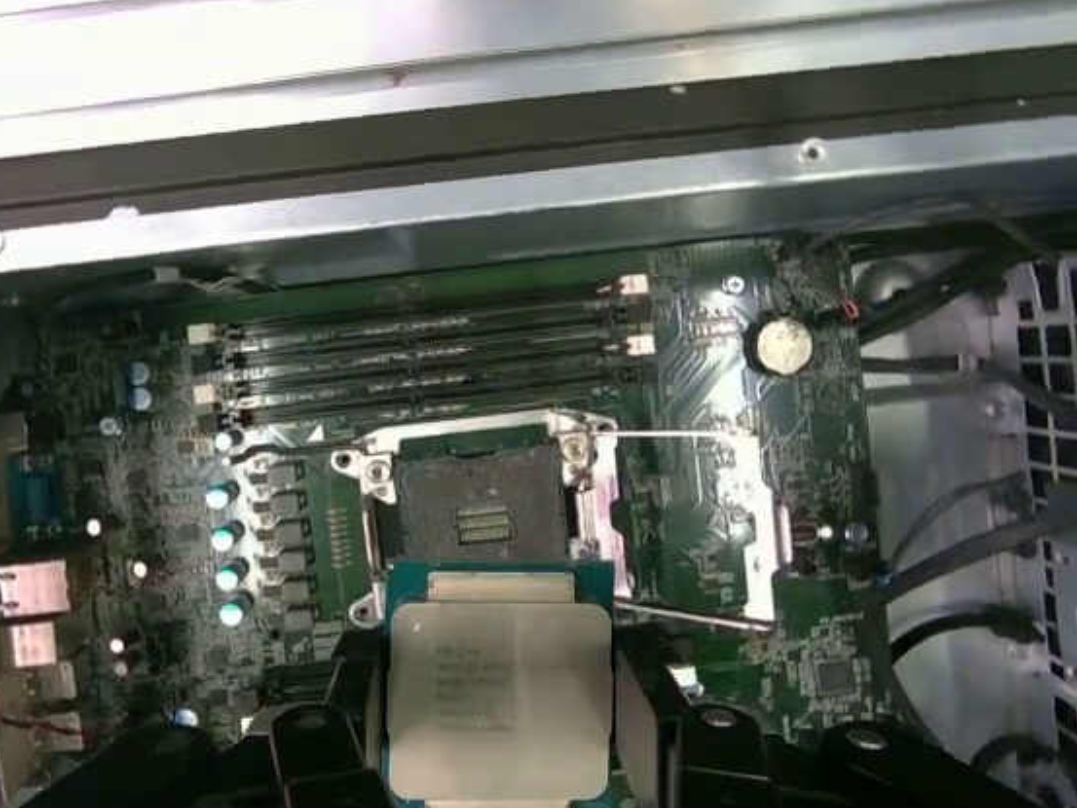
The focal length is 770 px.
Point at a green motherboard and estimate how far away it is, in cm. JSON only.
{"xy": [725, 491], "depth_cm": 28.0}
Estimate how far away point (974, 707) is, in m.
0.297
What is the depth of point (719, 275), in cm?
28.0
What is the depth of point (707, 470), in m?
0.280
